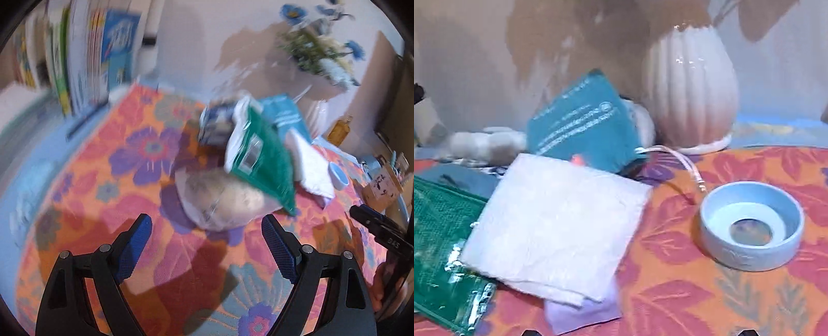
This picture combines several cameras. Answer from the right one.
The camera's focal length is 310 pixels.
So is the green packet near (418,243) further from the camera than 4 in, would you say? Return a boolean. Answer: True
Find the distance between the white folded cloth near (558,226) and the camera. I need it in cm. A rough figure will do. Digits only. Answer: 19
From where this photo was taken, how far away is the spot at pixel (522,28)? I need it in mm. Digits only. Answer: 395
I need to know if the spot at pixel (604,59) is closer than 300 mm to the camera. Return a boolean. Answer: False
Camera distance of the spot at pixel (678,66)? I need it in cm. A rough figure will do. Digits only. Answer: 26
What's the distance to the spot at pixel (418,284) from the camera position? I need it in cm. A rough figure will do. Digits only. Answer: 17
